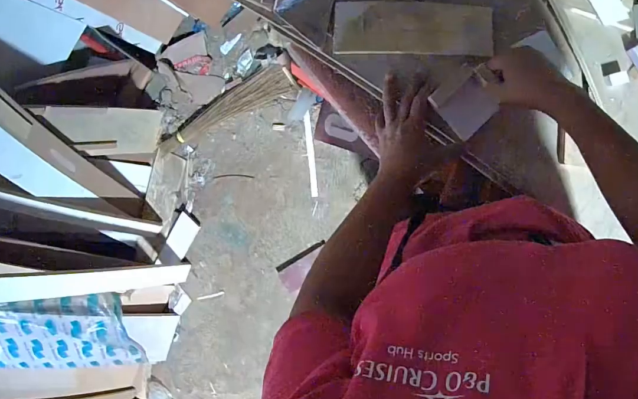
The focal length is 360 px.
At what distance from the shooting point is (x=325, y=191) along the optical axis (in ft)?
4.31

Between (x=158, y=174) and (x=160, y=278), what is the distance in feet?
1.41

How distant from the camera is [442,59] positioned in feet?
1.59

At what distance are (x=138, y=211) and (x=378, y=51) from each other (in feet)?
4.16

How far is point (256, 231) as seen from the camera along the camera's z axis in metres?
1.36

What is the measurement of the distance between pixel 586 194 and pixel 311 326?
0.46 metres

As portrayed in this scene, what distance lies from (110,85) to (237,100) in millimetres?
621

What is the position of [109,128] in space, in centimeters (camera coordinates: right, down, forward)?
(-85.0, -26.9, 124.6)

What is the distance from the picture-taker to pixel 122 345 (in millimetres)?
1301

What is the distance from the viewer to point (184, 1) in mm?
1232

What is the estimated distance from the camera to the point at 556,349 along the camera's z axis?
168 mm

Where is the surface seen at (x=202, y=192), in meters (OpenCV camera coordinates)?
(-0.474, -0.029, 1.408)

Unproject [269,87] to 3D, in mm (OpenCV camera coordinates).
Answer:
(-197, -406, 1296)

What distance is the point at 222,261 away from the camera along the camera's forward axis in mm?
1406

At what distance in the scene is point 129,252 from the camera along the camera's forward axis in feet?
4.57

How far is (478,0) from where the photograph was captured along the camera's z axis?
0.46 meters
